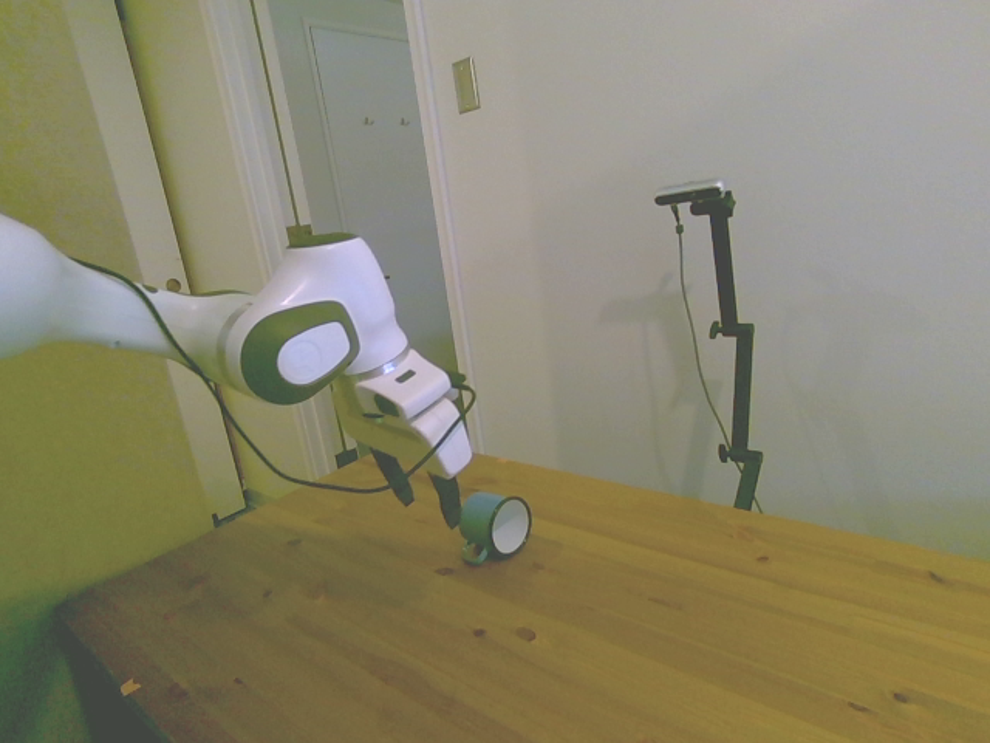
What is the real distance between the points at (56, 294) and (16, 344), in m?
0.04
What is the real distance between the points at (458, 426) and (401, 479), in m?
0.17
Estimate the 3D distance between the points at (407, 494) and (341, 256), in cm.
33.0
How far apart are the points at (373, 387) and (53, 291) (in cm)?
27.1
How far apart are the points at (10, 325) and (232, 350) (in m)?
0.16
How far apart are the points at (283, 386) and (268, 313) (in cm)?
6.4
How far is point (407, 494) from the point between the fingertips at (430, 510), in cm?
4.1
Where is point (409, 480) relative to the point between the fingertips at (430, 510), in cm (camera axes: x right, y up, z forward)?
-2.9, 3.2, 2.1
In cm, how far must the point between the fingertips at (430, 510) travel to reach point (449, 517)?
5.3
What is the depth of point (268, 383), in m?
0.53
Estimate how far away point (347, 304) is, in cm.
57.6
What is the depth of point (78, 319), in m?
0.49
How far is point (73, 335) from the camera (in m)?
0.50
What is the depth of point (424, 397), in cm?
59.9
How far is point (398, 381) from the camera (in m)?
0.61
